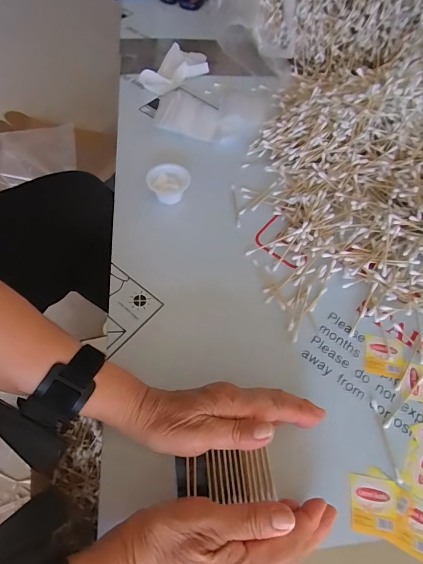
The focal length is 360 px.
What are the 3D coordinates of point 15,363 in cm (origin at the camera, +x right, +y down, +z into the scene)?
(-13.9, 5.8, 25.2)

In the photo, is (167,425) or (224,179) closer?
(167,425)

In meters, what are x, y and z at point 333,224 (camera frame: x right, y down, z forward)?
(0.152, -0.072, 0.443)

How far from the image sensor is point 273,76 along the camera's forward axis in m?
0.60

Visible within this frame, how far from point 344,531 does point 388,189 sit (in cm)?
38.9

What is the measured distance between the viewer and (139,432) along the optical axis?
0.27m

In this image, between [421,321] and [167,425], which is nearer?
[167,425]

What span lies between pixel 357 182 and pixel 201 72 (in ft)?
1.10

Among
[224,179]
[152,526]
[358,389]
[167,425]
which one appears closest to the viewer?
[152,526]

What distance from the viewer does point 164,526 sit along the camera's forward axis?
231mm

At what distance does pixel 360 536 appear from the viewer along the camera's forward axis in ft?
0.97

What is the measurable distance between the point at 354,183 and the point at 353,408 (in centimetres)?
29.0

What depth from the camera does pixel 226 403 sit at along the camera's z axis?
27.1cm

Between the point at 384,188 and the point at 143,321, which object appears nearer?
the point at 143,321

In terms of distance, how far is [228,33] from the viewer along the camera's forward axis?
0.66 m

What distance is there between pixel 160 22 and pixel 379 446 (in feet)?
2.74

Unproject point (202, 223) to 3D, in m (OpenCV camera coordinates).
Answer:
(-0.014, -0.094, 0.568)

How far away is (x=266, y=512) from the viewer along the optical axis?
238 millimetres

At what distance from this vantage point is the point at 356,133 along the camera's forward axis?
490 millimetres

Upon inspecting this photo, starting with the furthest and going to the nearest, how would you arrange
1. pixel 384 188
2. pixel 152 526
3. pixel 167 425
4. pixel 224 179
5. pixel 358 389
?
pixel 224 179
pixel 384 188
pixel 358 389
pixel 167 425
pixel 152 526

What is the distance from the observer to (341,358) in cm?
37.5

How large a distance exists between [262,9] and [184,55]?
143mm

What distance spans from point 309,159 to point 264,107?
0.15 metres
